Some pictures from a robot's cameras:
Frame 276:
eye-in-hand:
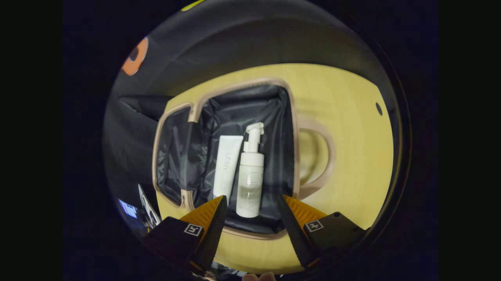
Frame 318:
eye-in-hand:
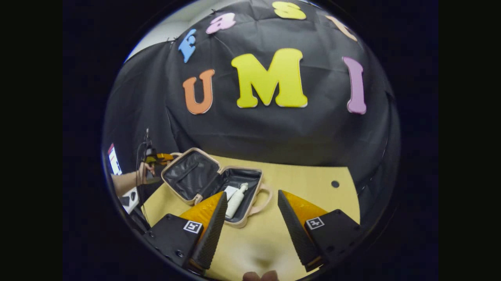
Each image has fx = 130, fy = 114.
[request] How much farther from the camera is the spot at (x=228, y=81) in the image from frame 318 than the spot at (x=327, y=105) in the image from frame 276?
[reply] 34.7cm
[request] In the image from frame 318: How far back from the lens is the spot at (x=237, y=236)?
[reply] 39.5cm
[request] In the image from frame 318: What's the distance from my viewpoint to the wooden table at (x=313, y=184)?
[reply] 58.6cm
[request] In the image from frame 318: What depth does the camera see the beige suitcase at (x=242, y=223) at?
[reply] 40.1cm
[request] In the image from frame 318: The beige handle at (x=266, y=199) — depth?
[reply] 55.9cm
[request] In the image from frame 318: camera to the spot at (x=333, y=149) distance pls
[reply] 59.1cm
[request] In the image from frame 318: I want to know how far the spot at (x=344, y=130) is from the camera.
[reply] 49.5cm
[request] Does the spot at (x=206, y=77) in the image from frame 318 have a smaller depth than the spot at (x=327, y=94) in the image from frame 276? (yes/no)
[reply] no
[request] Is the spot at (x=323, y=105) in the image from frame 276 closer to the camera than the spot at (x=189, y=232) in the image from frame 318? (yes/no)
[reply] no
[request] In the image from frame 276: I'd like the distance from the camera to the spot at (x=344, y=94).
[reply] 26.7cm
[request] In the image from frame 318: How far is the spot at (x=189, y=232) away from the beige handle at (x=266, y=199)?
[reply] 54.3cm
